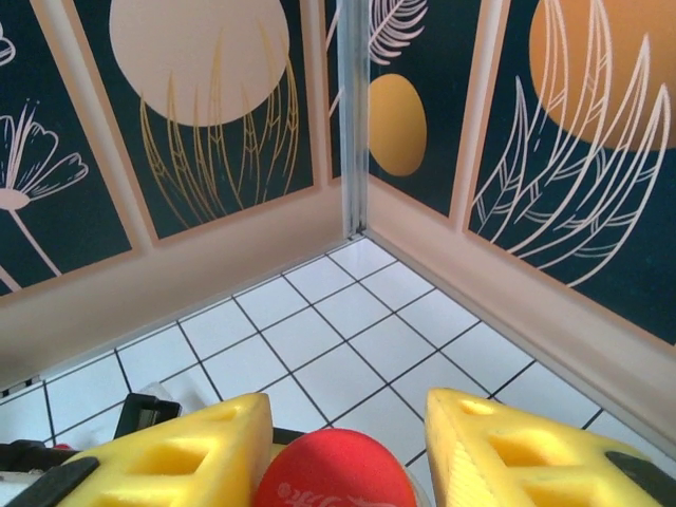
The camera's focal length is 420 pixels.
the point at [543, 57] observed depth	18.8in
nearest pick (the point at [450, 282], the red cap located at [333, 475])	the red cap located at [333, 475]
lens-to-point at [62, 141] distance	21.5in
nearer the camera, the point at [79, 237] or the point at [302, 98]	the point at [79, 237]
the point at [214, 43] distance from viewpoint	23.5in
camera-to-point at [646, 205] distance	17.6in
